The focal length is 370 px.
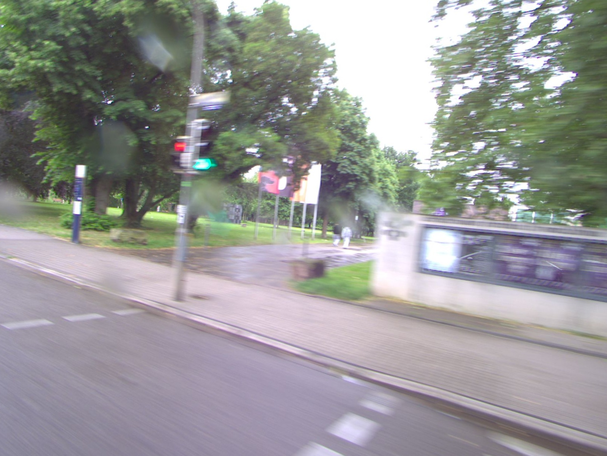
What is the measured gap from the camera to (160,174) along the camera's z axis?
16.8 metres

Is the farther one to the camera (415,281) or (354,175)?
(354,175)

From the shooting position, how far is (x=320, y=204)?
37225 mm

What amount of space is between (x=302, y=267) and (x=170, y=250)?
6.56m

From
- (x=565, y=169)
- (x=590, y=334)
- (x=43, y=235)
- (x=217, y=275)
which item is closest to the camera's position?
(x=590, y=334)

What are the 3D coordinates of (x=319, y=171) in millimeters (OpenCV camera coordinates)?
(1404, -4780, 33197)

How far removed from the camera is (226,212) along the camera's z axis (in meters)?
52.2

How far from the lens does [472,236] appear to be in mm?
7561

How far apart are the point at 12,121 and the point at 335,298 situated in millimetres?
24172

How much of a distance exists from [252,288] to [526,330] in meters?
5.40

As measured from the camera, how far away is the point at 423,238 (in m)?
7.94

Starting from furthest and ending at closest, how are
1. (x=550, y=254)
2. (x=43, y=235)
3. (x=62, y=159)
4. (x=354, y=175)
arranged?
(x=354, y=175) > (x=62, y=159) > (x=43, y=235) > (x=550, y=254)

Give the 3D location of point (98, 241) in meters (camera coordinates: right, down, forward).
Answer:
(-7.31, 0.46, 13.23)

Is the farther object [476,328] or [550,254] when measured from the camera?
[550,254]

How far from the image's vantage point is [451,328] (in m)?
6.49

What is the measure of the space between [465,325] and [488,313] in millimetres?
985

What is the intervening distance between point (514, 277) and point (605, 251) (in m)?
1.44

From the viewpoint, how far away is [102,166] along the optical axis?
15.3m

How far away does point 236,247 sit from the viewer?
17368mm

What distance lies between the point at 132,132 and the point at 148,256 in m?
7.09

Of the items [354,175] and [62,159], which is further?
[354,175]

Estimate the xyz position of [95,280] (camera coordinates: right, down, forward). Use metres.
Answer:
(-4.32, 1.04, 7.68)

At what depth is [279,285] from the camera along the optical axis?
30.2 ft
